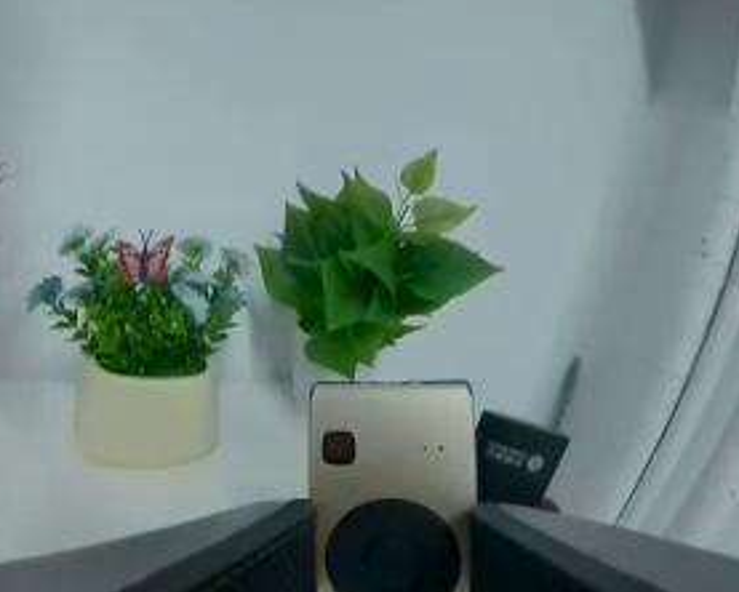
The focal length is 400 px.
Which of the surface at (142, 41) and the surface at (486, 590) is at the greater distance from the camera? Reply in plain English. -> Between the surface at (142, 41) and the surface at (486, 590), the object deeper in the scene is the surface at (142, 41).
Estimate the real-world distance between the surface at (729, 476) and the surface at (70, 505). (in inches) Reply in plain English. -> The actual distance between the surface at (729, 476) and the surface at (70, 505) is close to 36.9 inches.
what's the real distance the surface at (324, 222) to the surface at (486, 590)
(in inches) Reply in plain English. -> distance from the surface at (324, 222) to the surface at (486, 590) is roughly 12.5 inches
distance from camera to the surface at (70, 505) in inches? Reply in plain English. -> From the lens, the surface at (70, 505) is about 9.1 inches away.
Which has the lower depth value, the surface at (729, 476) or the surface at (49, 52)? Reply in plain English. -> Checking the surface at (729, 476) against the surface at (49, 52), the one with less depth is the surface at (49, 52).
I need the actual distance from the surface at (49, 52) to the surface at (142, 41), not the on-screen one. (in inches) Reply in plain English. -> Measured in 3D, the distance from the surface at (49, 52) to the surface at (142, 41) is 3.6 inches.
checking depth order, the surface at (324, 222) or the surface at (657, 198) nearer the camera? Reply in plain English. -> From the camera's viewpoint, the closer of the surface at (324, 222) and the surface at (657, 198) is the surface at (324, 222).
